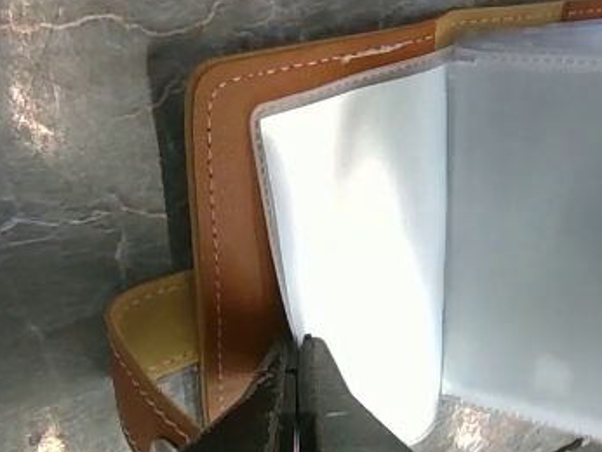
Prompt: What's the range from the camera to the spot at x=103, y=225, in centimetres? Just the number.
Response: 11.9

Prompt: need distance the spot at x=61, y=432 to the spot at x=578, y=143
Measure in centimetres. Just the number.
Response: 11.7

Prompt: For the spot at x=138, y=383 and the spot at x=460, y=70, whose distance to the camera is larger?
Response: spot at x=460, y=70

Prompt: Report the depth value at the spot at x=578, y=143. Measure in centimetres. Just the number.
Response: 13.9

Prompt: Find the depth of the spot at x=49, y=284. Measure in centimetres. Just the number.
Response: 11.7

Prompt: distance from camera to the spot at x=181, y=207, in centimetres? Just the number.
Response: 12.8

